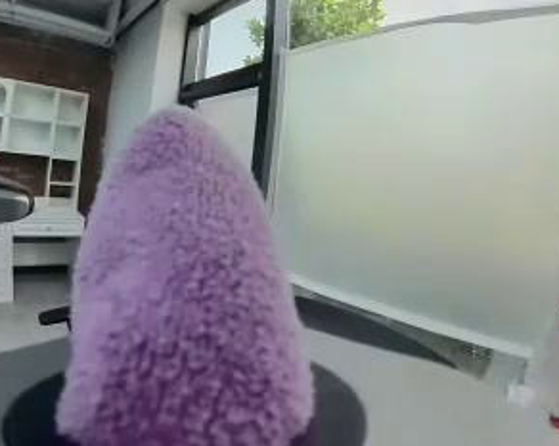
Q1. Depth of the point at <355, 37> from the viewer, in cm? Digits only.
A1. 129.9

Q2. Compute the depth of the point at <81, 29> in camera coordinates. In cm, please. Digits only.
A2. 185.6

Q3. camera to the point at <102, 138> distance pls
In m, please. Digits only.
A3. 2.634

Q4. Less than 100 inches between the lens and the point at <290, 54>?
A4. yes

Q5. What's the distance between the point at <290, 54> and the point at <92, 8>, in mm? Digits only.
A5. 2483

